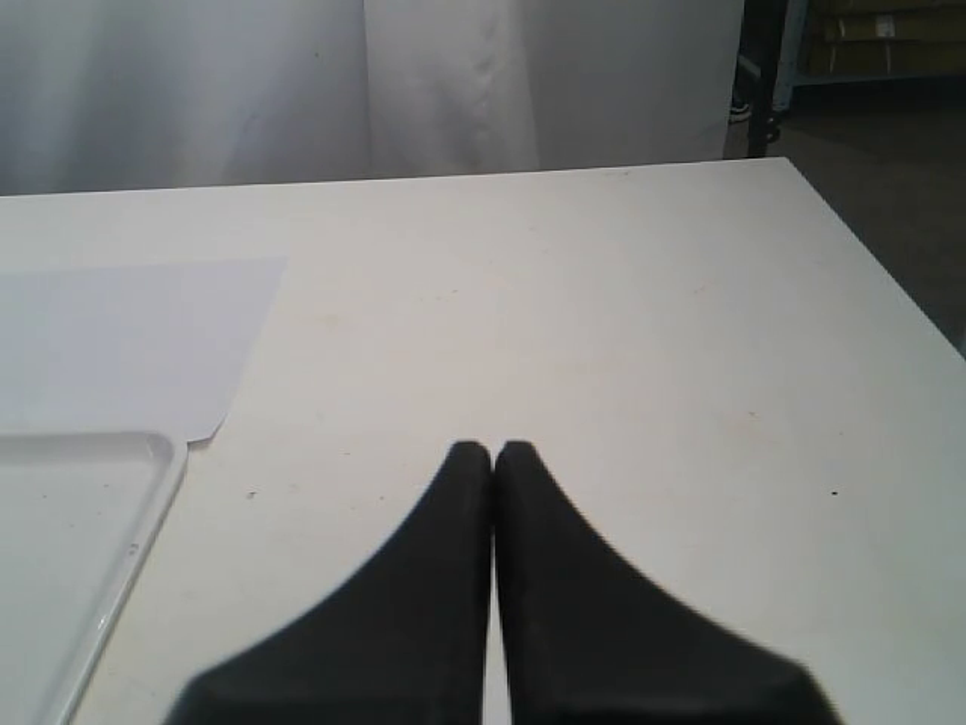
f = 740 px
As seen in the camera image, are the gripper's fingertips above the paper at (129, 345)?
No
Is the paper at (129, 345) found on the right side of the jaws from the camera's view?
No
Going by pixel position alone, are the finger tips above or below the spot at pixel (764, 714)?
Above
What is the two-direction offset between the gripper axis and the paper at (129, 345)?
Left by 22.2 cm, down by 10.1 cm
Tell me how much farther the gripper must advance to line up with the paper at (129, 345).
Roughly 34.6 cm
